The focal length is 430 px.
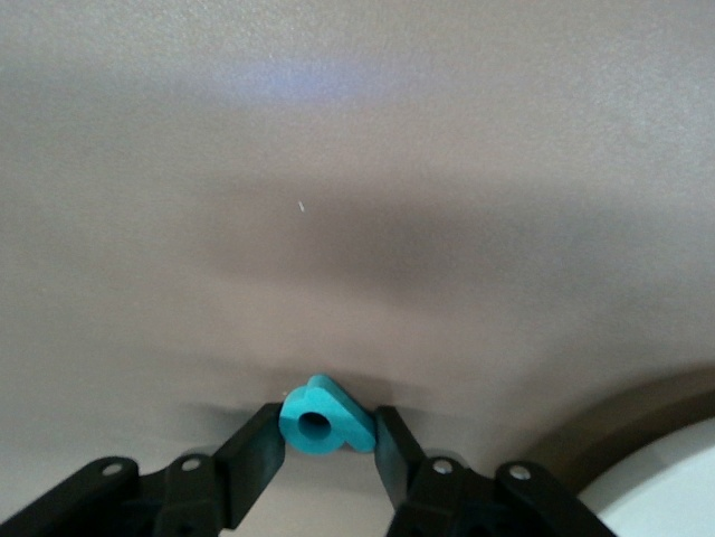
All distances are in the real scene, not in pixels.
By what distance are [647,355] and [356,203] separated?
0.110m

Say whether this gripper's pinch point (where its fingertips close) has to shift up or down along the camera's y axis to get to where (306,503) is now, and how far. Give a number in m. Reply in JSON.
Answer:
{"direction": "down", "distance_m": 0.030}

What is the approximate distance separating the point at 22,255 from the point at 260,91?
90mm

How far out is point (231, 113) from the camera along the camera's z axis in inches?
4.69

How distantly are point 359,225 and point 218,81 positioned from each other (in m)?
0.055

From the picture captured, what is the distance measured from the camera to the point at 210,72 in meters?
0.116

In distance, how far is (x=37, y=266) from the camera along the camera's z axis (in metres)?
0.133

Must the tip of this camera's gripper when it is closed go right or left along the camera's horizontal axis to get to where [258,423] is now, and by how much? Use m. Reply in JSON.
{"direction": "left", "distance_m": 0.022}

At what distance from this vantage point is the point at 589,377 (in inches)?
5.79

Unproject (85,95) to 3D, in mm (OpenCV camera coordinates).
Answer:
(-75, -48, 118)

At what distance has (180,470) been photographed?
0.112 meters

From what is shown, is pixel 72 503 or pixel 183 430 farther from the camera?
pixel 183 430

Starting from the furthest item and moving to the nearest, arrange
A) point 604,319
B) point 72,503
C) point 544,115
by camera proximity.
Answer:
point 604,319 > point 544,115 > point 72,503

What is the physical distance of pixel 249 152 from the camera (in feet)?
0.403

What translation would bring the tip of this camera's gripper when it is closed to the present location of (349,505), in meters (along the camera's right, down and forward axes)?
(0.007, 0.030, 0.001)

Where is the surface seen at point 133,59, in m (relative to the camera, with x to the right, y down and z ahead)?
(-0.061, -0.056, 0.115)

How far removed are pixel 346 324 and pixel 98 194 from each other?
0.276 ft

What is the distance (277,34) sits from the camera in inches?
4.44

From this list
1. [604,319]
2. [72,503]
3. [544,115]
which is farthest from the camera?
[604,319]

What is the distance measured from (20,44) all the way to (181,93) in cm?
4.2

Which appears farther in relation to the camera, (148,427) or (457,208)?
(148,427)

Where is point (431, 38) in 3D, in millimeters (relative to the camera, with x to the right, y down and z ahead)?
(19, -61, 113)

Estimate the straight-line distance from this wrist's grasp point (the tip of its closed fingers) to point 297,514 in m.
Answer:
0.037

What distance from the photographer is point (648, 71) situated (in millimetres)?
116

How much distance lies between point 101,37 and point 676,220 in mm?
172

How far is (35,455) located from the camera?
0.157m
